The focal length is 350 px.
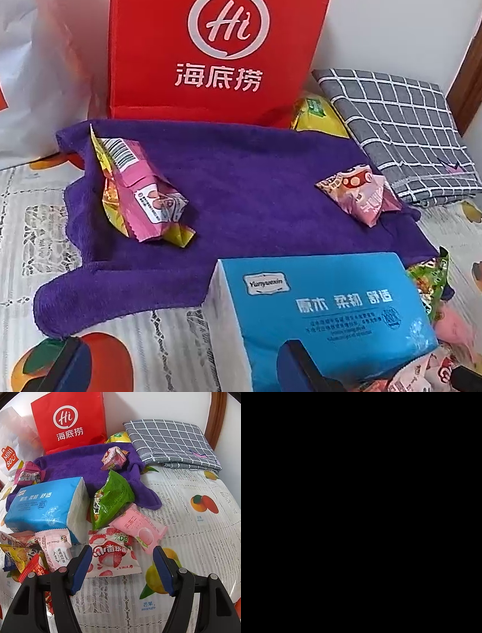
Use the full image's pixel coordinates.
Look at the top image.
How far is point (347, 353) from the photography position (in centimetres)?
18.0

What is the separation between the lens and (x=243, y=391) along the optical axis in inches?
6.46

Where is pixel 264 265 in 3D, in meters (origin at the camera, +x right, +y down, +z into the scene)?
(0.015, 0.043, 0.214)

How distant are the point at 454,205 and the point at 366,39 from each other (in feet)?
0.993

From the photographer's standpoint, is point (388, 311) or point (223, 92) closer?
point (388, 311)

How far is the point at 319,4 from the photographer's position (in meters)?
0.340

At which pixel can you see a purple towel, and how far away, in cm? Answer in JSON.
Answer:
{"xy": [247, 198], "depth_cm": 35.3}

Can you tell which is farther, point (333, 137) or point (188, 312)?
point (333, 137)

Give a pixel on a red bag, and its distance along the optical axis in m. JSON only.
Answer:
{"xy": [219, 16], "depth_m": 0.316}

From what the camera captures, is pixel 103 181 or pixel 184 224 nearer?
pixel 103 181

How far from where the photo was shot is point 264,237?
314mm

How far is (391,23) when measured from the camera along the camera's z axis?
50.4 cm

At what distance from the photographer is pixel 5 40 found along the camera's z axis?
0.220 m

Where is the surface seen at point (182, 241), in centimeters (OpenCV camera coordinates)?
(-4.6, 3.6, 26.9)

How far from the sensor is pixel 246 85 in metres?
0.381

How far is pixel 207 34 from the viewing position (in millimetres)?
326

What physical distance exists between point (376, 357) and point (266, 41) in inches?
12.35

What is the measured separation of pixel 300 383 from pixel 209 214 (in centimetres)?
23.9

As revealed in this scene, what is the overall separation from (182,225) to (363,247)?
0.188 m
